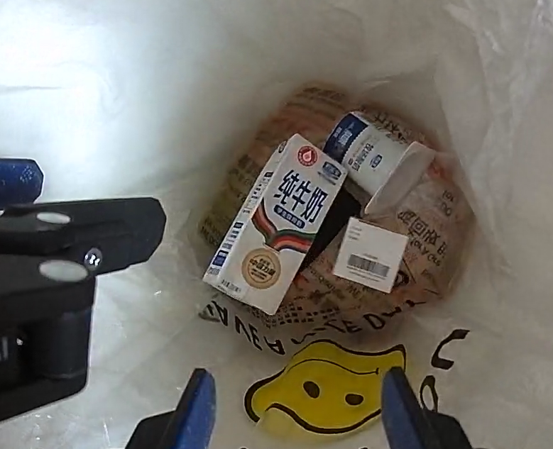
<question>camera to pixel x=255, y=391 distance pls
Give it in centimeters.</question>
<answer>23.9 centimeters</answer>
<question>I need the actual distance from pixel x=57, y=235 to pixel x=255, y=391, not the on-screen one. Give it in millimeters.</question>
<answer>190 millimeters</answer>
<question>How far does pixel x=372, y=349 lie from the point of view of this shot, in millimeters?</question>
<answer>275 millimeters</answer>
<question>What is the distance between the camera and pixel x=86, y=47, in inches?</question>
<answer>6.9 inches</answer>
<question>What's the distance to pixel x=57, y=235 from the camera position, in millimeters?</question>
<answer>77 millimeters</answer>
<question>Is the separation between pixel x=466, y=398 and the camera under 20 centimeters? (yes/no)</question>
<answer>yes</answer>
